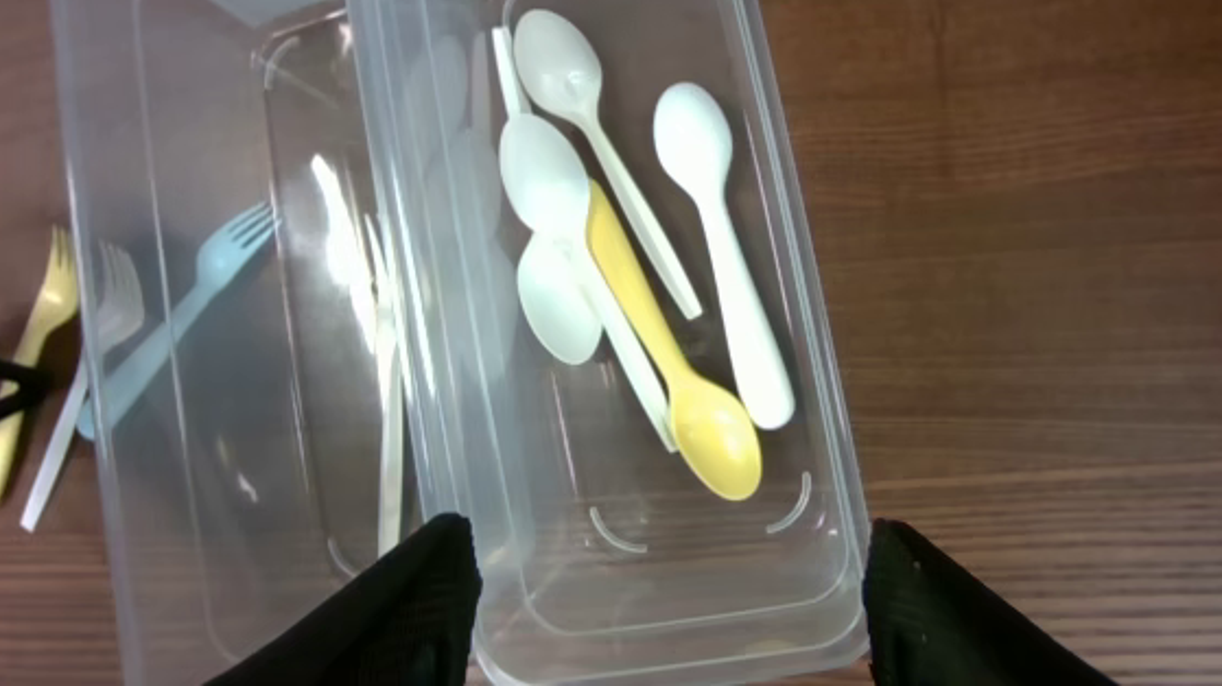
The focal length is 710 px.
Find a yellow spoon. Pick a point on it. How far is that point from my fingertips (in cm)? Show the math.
Where the fingertips would meet: at (667, 550), depth ~ 9.5 cm
Yellow spoon: at (711, 427), depth ~ 29.6 cm
Forward = object depth - fingertip depth = 29.6 - 9.5 = 20.1 cm
Right of the fingertips ~ 1.8 cm
Down from the fingertips ~ 2.2 cm
Distance = sqrt(forward**2 + right**2 + down**2) = sqrt(20.1**2 + 1.8**2 + 2.2**2) = 20.3 cm
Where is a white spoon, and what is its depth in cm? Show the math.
Position in the image: (691, 127)
Edges: (675, 85), (787, 421)
Span in pixels = sqrt((787 - 675)**2 + (421 - 85)**2) = 354 px
Actual span ~ 15.4 cm
Distance from the camera = focal length * actual span / span in pixels = 710 * 15.4 / 354 = 30.9 cm
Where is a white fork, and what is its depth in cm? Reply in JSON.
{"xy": [119, 317], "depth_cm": 37.6}
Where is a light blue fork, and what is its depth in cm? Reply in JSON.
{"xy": [230, 247], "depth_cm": 36.6}
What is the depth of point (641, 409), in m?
0.321
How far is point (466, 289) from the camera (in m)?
0.337
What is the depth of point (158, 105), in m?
0.383
